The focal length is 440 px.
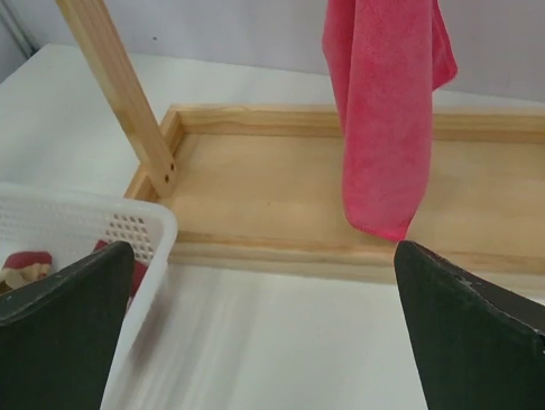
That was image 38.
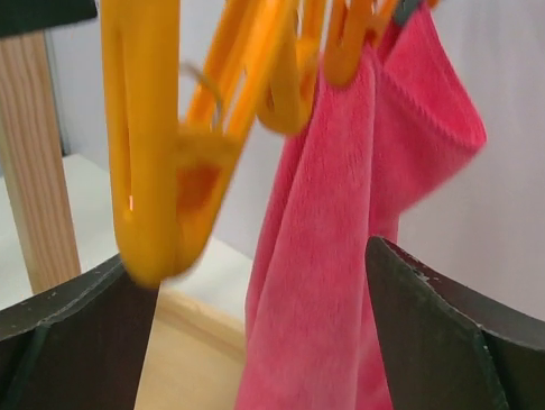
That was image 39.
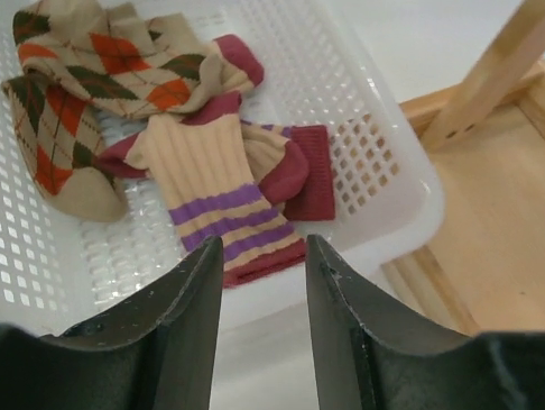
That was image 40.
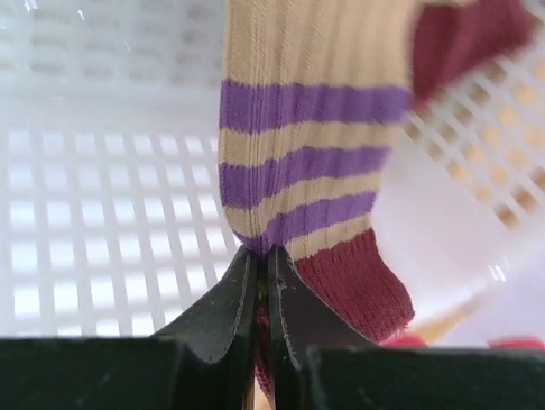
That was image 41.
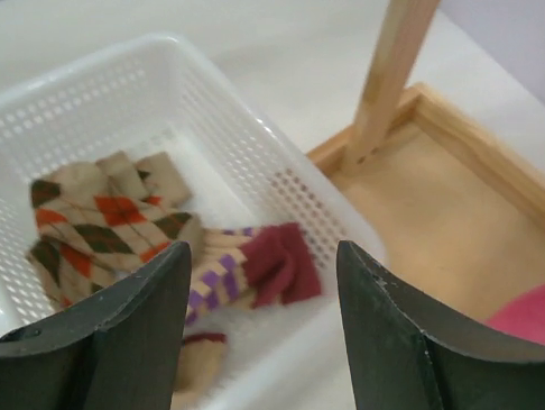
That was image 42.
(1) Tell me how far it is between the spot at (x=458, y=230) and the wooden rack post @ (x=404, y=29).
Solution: 23.6 centimeters.
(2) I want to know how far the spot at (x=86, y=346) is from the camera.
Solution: 6.7 centimeters.
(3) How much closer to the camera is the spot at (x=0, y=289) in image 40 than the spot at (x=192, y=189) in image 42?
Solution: 25.3 centimeters.
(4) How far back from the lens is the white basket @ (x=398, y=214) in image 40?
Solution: 28.4 centimeters.
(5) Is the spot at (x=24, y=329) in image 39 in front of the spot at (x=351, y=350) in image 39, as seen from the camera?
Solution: Yes.
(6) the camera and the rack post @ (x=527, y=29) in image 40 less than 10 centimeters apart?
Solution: No.
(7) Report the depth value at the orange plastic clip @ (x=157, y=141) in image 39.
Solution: 6.7 centimeters.
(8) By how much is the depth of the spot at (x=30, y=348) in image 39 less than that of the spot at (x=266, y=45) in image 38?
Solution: 65.1 centimeters.
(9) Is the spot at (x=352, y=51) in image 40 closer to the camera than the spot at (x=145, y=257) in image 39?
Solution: No.
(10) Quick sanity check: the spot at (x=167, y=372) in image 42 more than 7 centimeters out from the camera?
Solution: Yes.
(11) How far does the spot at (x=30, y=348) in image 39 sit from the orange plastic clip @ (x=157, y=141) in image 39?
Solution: 3.8 centimeters.
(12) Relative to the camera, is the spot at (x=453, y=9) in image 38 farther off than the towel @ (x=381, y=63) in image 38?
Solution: Yes.
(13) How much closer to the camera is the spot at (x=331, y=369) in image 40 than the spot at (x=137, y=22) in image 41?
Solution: 5.9 centimeters.
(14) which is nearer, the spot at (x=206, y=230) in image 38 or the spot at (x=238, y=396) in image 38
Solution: The spot at (x=238, y=396) in image 38.
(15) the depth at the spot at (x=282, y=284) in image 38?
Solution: 49.6 centimeters.
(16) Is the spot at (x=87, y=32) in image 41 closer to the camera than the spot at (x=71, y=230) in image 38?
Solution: Yes.
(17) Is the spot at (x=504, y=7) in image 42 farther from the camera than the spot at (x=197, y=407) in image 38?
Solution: Yes.
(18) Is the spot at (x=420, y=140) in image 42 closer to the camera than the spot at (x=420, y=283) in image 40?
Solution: No.
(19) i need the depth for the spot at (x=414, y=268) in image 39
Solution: 11.7 centimeters.
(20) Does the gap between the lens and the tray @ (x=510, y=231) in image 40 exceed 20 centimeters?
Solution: Yes.
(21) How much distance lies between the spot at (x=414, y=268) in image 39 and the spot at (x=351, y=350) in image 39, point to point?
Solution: 10.0 centimeters.
